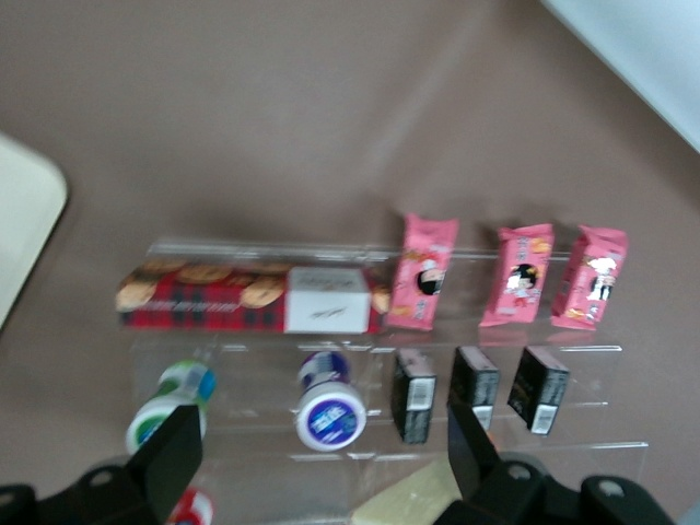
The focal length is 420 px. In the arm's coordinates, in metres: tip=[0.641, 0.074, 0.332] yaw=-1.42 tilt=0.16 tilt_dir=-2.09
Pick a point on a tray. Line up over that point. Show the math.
Tray: at (22, 213)
Where the gripper would land: (308, 243)
Gap right in the image: about -0.295 m
Gap up in the image: about 0.045 m
Image right, in the arm's axes = (cos(yaw), sin(yaw)) = (cos(-1.42), sin(-1.42)) = (0.150, -0.989)
Image up, in the arm's axes = (-sin(yaw), cos(yaw)) = (0.989, 0.150)
Move = gap right * image right + gap up * image up = -0.295 * (0.150, -0.989) + 0.045 * (0.989, 0.150) = (0.000, 0.299) m
New position = tip + move = (0.641, 0.074) + (0.000, 0.299) = (0.641, 0.373) m
Distance to move = sqrt(0.000^2 + 0.299^2) = 0.299 m
Lined up to begin with (within 0.02 m)? 0.299 >= 0.02, so no
